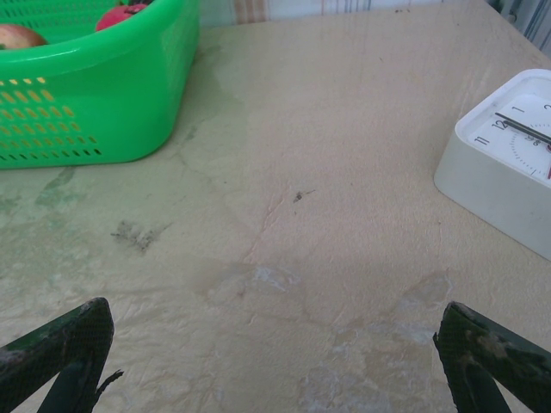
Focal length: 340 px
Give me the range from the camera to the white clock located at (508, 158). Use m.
Approx. 0.169 m

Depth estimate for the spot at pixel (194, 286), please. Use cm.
Approx. 17.6 cm

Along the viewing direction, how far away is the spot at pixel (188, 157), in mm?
Approx. 239 mm

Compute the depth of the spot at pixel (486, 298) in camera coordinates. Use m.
Approx. 0.158 m

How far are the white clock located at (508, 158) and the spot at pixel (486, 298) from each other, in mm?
Approx. 70 mm

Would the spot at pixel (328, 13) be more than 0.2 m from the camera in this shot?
Yes

